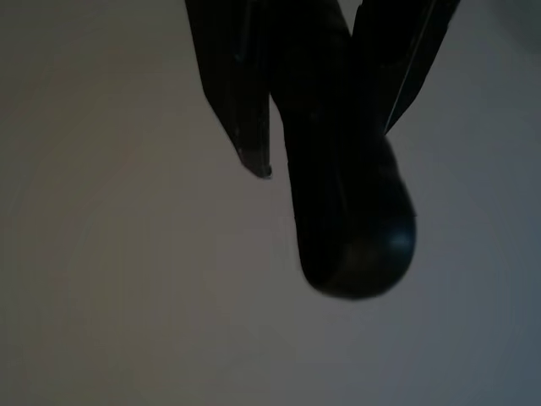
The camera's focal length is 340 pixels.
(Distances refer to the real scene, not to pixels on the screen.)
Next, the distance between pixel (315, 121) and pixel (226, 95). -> approx 21 millimeters
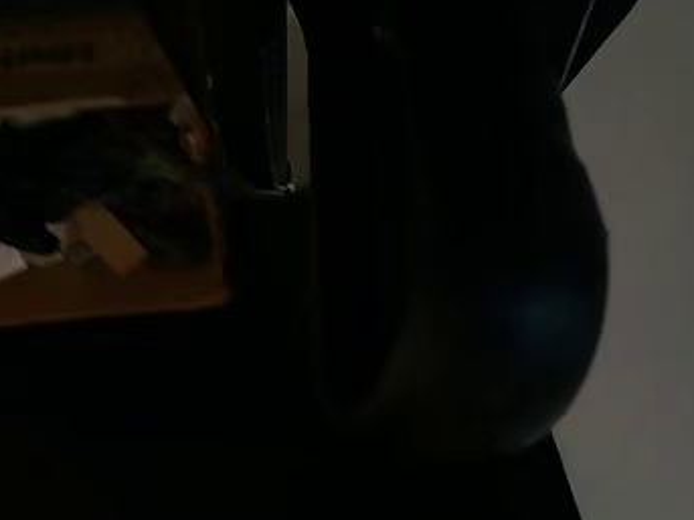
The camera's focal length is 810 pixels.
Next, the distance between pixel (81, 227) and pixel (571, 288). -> approx 832 millimeters
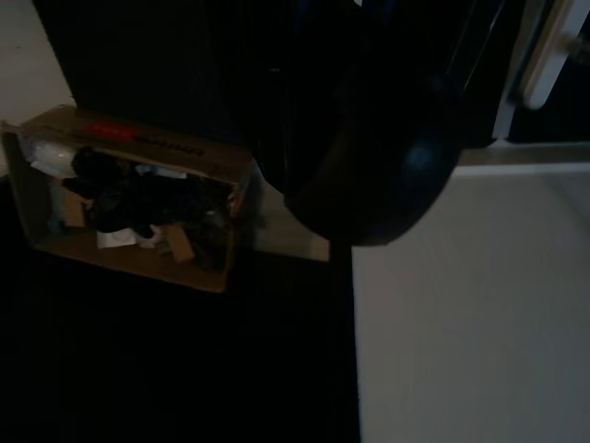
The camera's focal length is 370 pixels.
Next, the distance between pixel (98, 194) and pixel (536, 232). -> approx 731 millimeters
